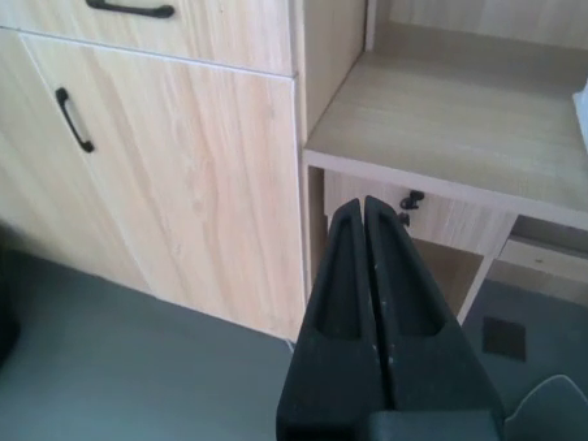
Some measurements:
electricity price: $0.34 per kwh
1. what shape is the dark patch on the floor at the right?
roughly square
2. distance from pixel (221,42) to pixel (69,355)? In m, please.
approx. 0.819 m
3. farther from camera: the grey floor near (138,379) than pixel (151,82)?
yes
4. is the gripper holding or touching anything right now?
no, its fingers are closed together with nothing visible between them.
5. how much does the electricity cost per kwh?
it costs $0.34 per kwh.
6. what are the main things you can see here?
wooden cabinets, a drawer with a key, floor, gripper
